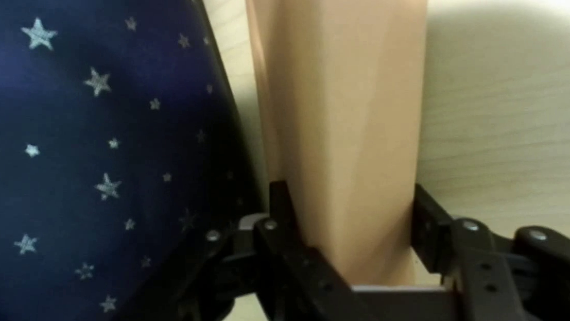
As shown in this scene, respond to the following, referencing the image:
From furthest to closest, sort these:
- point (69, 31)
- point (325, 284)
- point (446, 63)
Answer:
point (446, 63), point (69, 31), point (325, 284)

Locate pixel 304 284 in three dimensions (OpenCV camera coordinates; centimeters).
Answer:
(0.5, 2.9, 8.8)

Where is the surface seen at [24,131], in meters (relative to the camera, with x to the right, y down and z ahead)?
(-0.072, -0.008, 0.104)

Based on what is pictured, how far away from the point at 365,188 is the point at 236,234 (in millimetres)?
48

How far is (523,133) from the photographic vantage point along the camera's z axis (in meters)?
0.141

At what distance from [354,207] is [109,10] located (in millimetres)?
107

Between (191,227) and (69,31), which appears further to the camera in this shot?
(191,227)

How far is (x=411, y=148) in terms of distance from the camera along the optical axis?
0.139 metres

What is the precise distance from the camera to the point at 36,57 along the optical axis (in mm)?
108

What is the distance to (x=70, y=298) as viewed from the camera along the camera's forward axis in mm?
109

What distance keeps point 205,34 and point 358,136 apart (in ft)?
0.272

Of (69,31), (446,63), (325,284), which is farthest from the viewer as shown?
(446,63)

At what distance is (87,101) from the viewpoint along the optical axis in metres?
0.119

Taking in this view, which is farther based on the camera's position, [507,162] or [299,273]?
[507,162]

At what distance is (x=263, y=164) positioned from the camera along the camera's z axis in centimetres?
18.5

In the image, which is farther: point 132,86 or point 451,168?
point 451,168

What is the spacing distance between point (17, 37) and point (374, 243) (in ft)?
0.441

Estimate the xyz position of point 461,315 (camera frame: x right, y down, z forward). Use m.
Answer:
(0.040, 0.035, 0.086)

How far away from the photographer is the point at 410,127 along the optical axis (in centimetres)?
13.4

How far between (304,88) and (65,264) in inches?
3.46

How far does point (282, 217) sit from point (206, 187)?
0.136 feet

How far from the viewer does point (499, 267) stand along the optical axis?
9.7 cm

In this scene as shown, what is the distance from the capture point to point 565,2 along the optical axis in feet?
0.403
